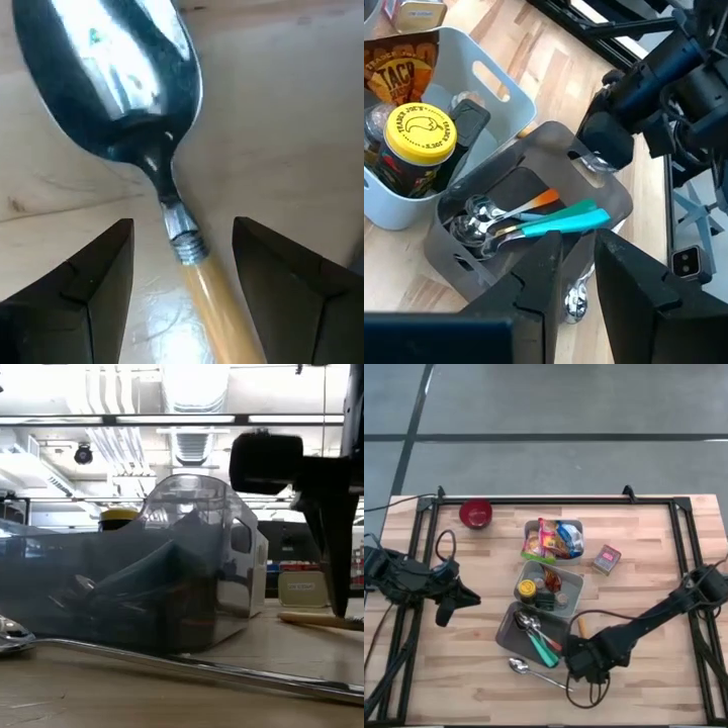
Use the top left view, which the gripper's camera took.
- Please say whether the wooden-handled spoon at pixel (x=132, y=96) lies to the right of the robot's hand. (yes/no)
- No.
